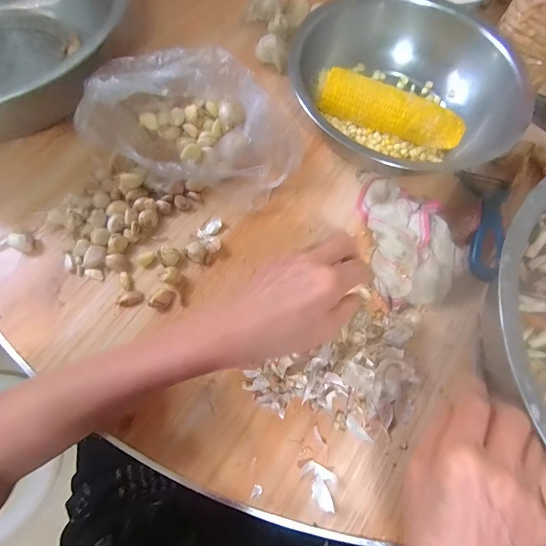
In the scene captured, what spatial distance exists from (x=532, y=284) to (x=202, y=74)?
0.388 metres

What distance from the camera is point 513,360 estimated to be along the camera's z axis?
255 millimetres

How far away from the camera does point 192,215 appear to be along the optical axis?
0.408m

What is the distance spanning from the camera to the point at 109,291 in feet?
1.229

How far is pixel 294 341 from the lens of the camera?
27.5 cm

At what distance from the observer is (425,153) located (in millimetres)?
441

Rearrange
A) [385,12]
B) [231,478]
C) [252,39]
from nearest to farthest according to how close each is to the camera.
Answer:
[231,478]
[385,12]
[252,39]

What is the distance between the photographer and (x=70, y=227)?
0.387 m

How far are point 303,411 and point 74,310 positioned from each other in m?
0.261

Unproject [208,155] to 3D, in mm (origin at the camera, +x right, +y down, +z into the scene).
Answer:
(-76, -139, 411)

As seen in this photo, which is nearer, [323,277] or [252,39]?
[323,277]

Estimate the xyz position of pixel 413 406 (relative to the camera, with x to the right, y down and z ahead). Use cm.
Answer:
(13.9, 13.2, 34.6)

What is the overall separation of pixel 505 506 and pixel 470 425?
0.159 feet

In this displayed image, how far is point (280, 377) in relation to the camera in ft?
1.135

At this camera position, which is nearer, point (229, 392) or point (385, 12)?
point (229, 392)

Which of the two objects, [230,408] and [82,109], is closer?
[230,408]

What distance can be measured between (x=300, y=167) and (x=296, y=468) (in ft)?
1.097

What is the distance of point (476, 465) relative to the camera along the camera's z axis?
22.4cm

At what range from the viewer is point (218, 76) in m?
0.374

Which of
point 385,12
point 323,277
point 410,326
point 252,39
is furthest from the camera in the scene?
point 252,39

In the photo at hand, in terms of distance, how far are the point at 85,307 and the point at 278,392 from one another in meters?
0.222

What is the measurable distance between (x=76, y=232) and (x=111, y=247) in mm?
45

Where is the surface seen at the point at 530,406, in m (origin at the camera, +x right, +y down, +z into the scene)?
(0.180, 0.094, 0.244)
